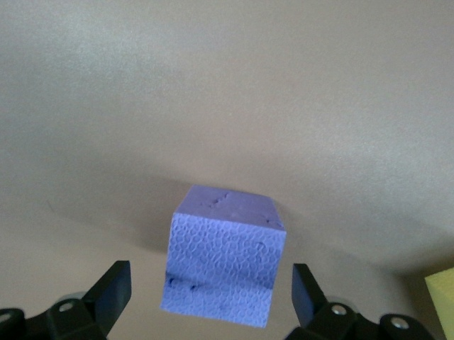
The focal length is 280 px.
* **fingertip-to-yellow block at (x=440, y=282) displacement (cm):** right 17, down 2, forward 4
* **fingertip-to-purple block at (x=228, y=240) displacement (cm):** right 1, up 3, back 2
